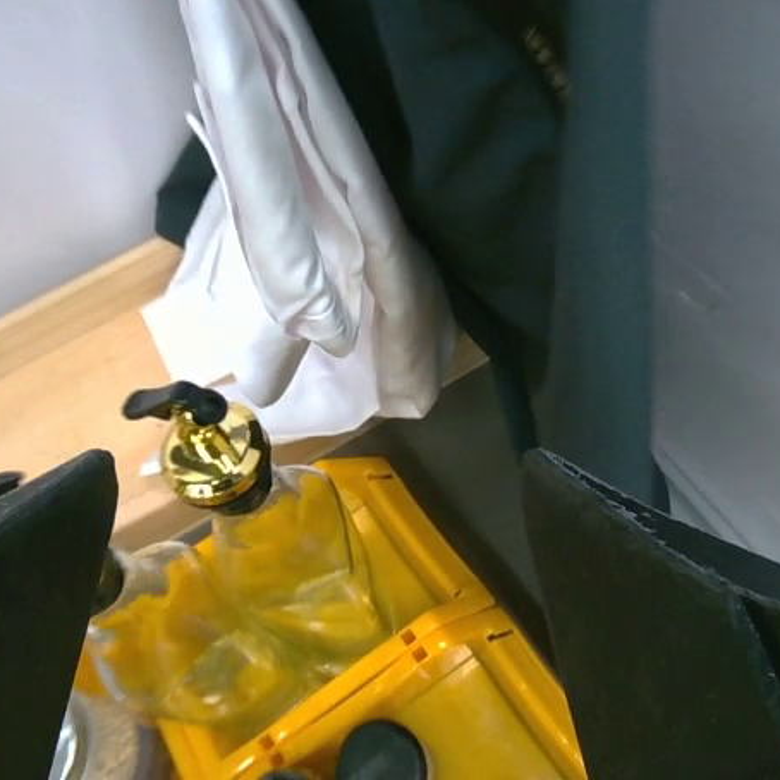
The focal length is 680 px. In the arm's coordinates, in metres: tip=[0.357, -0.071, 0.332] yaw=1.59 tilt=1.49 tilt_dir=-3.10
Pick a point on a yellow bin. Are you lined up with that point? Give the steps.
Yellow bin: at (459, 676)
Going straight down, the gripper lands at: (419, 681)
Gap right in the picture ≈ 0.019 m
Gap up in the picture ≈ 0.014 m
Picture right, in the arm's axes = (cos(yaw), sin(yaw)) = (cos(1.59), sin(1.59)) = (-0.019, 1.000)
Picture up, in the arm's axes = (-sin(yaw), cos(yaw)) = (-1.000, -0.019)
Move = gap right × picture right + gap up × picture up = 0.019 × (-0.019, 1.000) + 0.014 × (-1.000, -0.019) = (-0.014, 0.019) m
Goal = tip + move = (0.357, -0.071) + (-0.014, 0.019) = (0.343, -0.052) m
Distance to move = √((-0.014)² + 0.019²) = 0.024 m
Lined up (within 0.02 m)? 0.024 ≥ 0.02, so no
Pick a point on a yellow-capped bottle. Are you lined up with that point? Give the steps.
Yellow-capped bottle: at (291, 555)
Going straight down, the gripper lands at: (419, 681)
Gap right in the picture ≈ -0.038 m
Gap up in the picture ≈ 0.026 m
Picture right, in the arm's axes = (cos(yaw), sin(yaw)) = (cos(1.59), sin(1.59)) = (-0.019, 1.000)
Picture up, in the arm's axes = (-sin(yaw), cos(yaw)) = (-1.000, -0.019)
Move = gap right × picture right + gap up × picture up = -0.038 × (-0.019, 1.000) + 0.026 × (-1.000, -0.019) = (-0.025, -0.038) m
Goal = tip + move = (0.357, -0.071) + (-0.025, -0.038) = (0.332, -0.109) m
Distance to move = √((-0.025)² + (-0.038)²) = 0.045 m
Lined up (within 0.02 m)? 0.045 ≥ 0.02, so no
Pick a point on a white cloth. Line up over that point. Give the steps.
White cloth: at (306, 291)
Going straight down, the gripper lands at: (419, 681)
Gap right in the picture ≈ -0.016 m
Gap up in the picture ≈ 0.097 m
Picture right, in the arm's axes = (cos(yaw), sin(yaw)) = (cos(1.59), sin(1.59)) = (-0.019, 1.000)
Picture up, in the arm's axes = (-sin(yaw), cos(yaw)) = (-1.000, -0.019)
Move = gap right × picture right + gap up × picture up = -0.016 × (-0.019, 1.000) + 0.097 × (-1.000, -0.019) = (-0.097, -0.018) m
Goal = tip + move = (0.357, -0.071) + (-0.097, -0.018) = (0.260, -0.089) m
Distance to move = √((-0.097)² + (-0.018)²) = 0.099 m
Already lined up (within 0.02 m)? 0.099 ≥ 0.02, so no
